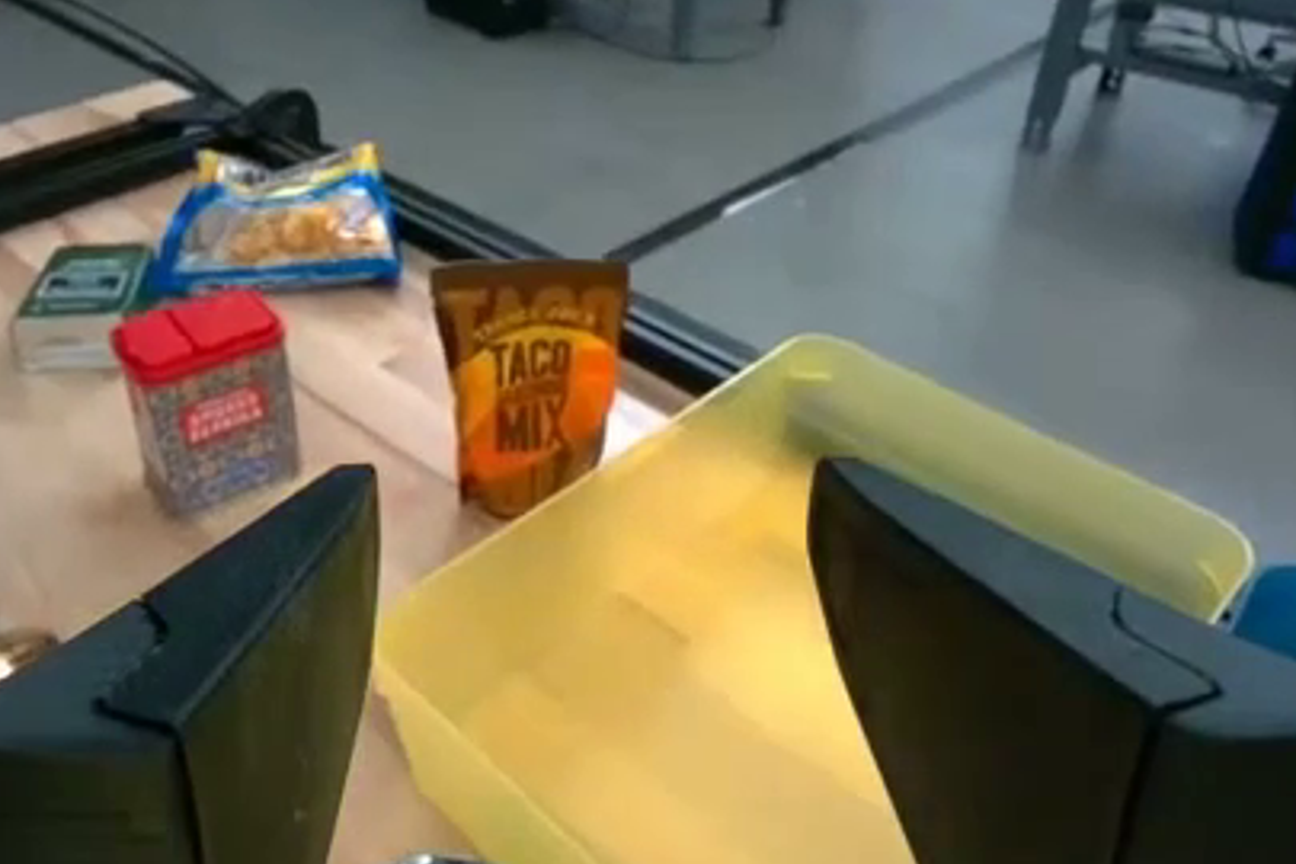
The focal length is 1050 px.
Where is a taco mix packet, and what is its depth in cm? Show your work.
Location: (529, 312)
Edges: (456, 391), (616, 385)
Apparent size = sqrt((616 - 456)^2 + (391 - 385)^2) = 160 px
Actual size ≈ 6.7 cm
Depth = focal length * actual size / apparent size = 1050 * 6.7 / 160 = 44.0 cm
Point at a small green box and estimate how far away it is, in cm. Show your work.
Location: (81, 299)
Edges: (20, 307), (139, 307)
Apparent size = 139 - 20 = 119 px
Actual size ≈ 6.2 cm
Depth = focal length * actual size / apparent size = 1050 * 6.2 / 119 = 54.7 cm
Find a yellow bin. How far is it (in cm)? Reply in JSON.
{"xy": [635, 744], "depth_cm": 36.6}
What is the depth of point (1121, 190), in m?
2.69
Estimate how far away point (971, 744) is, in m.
0.08
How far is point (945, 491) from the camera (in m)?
0.43
